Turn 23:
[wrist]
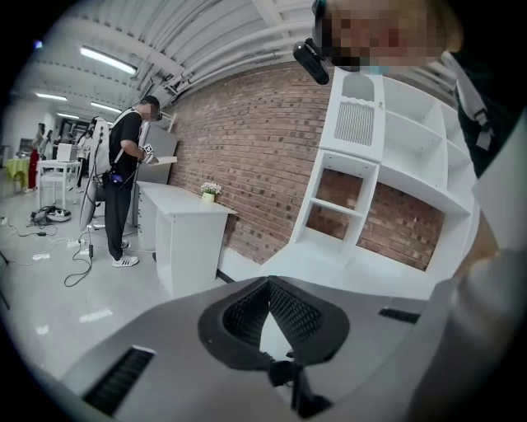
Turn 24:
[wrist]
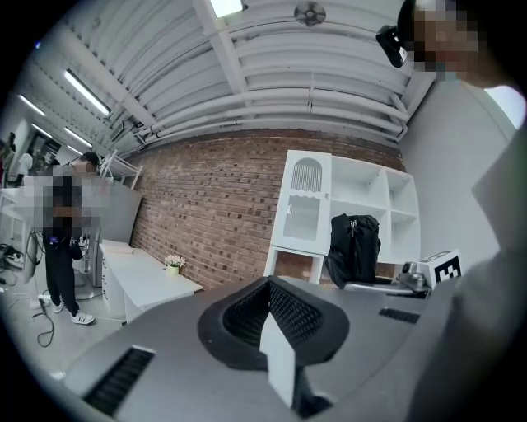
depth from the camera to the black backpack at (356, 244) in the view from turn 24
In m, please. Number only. 0.153
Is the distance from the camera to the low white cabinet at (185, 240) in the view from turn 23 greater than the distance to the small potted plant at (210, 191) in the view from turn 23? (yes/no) no
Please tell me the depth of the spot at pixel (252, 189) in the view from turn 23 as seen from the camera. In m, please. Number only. 1.047
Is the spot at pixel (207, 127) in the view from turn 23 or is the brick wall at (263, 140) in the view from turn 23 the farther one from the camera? spot at pixel (207, 127) in the view from turn 23
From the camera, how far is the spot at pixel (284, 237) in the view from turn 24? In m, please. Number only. 0.655
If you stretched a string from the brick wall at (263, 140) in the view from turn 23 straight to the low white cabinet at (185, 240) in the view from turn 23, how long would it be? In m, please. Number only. 0.987
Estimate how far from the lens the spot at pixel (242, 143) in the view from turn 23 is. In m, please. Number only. 1.088
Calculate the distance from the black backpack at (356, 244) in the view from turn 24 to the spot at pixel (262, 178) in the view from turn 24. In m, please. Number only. 1.057
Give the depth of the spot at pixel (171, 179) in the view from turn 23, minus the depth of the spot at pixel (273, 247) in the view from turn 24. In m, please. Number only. 1.072
